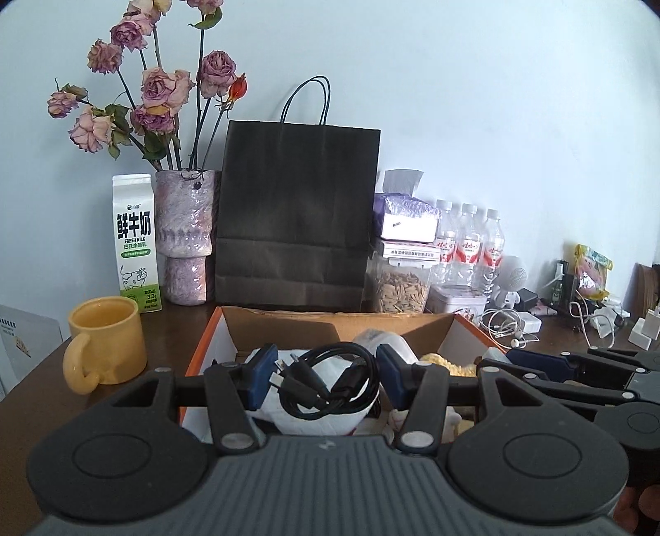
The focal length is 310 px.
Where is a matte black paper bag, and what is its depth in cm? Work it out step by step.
Pixel: (296, 189)
Endpoints: (220, 185), (372, 199)
Span in pixels = sqrt((372 - 220)^2 + (199 - 185)^2) = 153 px
Physical span: about 24.7 cm
Distance from the camera = focal length * physical span / span in pixels = 310 * 24.7 / 153 = 50.0 cm
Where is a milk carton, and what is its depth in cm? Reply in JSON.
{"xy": [131, 190], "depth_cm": 40.6}
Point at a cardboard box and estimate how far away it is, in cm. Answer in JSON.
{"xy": [234, 330], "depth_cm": 37.5}
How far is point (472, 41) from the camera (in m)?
0.487
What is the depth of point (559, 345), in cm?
47.1
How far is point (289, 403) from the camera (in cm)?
13.0
